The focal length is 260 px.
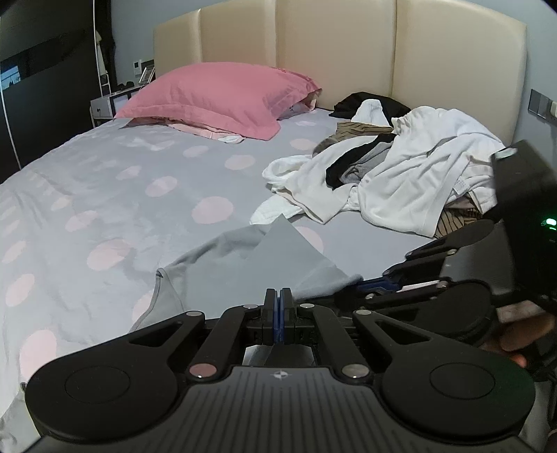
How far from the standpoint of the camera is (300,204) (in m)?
0.362

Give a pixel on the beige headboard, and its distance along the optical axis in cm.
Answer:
[348,52], 73.5 cm

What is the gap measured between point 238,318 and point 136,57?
2.221 meters

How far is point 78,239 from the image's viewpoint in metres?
0.332

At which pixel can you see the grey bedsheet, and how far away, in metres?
(104, 195), 0.442 metres

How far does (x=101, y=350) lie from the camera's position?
5.8 centimetres

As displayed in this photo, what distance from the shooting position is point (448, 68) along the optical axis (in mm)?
575

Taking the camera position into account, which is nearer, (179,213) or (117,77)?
(179,213)

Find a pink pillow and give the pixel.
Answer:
(223, 98)

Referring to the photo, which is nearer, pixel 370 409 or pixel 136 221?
pixel 370 409

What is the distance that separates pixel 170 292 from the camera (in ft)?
0.841

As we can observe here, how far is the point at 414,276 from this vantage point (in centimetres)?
18.7

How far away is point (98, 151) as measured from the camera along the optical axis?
0.693m

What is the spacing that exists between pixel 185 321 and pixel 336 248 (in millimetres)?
249

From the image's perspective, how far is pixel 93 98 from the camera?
1563 millimetres

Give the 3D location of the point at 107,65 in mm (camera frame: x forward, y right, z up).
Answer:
(1551, -1537, 1486)

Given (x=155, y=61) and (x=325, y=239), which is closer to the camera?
(x=325, y=239)

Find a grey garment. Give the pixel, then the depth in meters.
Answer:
(244,268), 0.280 meters

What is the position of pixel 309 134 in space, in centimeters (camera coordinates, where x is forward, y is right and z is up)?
(66.9, 8.0, 26.8)

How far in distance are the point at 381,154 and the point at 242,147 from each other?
345 millimetres

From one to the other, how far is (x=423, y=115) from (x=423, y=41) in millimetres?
503
